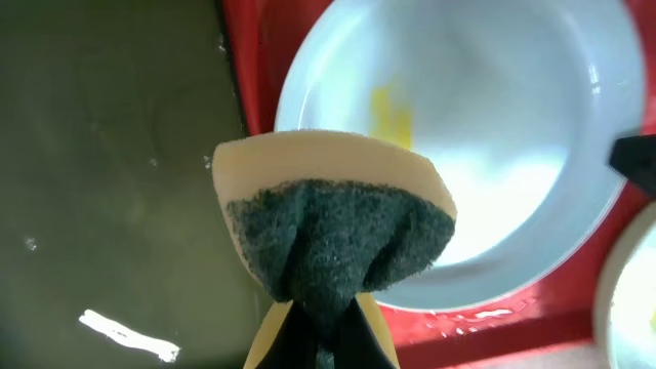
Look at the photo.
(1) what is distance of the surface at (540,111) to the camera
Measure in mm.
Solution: 181 mm
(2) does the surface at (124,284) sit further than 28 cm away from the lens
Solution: no
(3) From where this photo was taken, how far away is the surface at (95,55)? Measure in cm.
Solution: 14.8 cm
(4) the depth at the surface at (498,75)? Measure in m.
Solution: 0.172 m
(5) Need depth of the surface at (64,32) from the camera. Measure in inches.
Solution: 5.7 in
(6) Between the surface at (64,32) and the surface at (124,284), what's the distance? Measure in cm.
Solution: 13.0 cm
